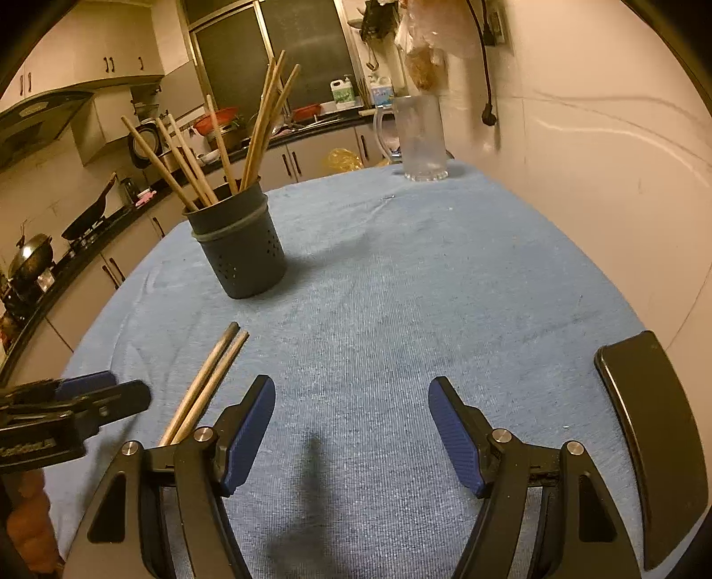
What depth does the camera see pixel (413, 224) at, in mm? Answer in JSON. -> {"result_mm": 300}
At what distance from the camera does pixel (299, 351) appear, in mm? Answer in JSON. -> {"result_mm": 193}
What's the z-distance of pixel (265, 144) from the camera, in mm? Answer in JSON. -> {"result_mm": 205}
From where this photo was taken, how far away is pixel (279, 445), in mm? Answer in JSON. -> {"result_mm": 141}
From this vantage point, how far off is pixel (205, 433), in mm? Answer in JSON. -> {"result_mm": 72}
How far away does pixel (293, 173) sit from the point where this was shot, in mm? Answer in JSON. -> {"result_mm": 1336}
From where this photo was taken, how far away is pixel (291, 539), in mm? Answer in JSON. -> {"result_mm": 97}
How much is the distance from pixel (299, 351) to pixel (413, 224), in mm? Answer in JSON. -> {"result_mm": 199}
